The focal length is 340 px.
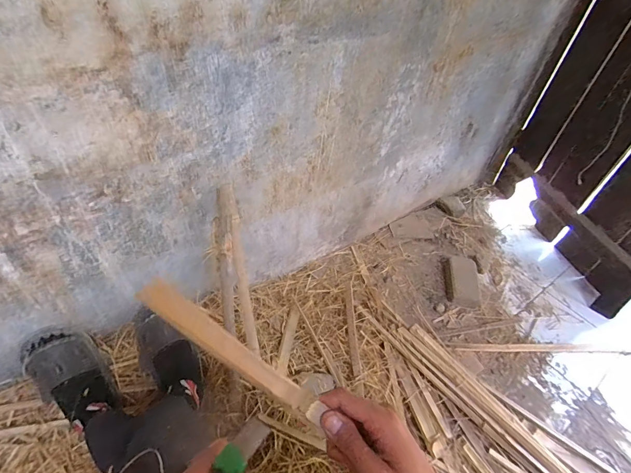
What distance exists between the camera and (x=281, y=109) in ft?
2.68

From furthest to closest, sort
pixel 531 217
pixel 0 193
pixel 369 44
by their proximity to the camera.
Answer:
pixel 531 217, pixel 369 44, pixel 0 193

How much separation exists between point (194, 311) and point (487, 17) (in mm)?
1216

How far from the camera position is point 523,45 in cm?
124.2

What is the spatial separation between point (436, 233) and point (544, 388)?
0.68 m

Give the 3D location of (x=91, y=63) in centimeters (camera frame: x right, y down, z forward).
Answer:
(-36.1, -28.0, 54.9)

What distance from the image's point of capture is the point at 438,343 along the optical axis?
1.09 meters

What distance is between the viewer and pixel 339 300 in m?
1.16

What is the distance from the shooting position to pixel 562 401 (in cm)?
103.4

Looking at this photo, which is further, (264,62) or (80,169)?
(264,62)

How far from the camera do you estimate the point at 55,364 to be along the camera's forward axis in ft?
2.53

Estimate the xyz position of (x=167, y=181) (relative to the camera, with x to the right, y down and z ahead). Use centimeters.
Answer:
(-33.0, -12.2, 76.1)

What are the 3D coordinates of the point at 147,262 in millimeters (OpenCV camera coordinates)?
(-423, 65, 855)

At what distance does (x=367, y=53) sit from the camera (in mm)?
859

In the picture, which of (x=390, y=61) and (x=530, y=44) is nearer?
(x=390, y=61)

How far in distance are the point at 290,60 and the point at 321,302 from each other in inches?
29.01

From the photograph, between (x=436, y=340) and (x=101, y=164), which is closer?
(x=101, y=164)

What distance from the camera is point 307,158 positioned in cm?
96.8

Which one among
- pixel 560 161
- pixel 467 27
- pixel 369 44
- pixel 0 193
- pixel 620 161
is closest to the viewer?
pixel 0 193

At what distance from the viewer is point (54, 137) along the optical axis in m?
0.58

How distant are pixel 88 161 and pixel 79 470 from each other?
0.70m

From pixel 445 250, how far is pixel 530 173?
688mm

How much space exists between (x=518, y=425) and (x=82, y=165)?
1.22m
